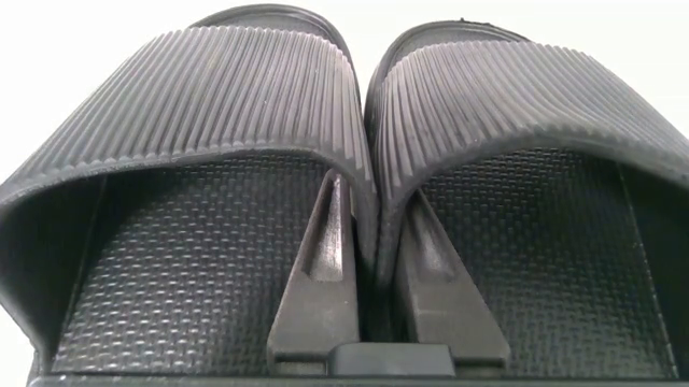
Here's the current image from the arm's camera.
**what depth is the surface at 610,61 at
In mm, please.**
221 millimeters.

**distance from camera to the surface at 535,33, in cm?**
Approximately 23.0 centimeters.

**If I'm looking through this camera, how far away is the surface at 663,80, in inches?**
The depth is 8.4 inches.

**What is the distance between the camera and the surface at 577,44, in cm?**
22.7 centimeters from the camera.

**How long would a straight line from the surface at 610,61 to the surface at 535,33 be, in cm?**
Close to 4.9 centimeters.

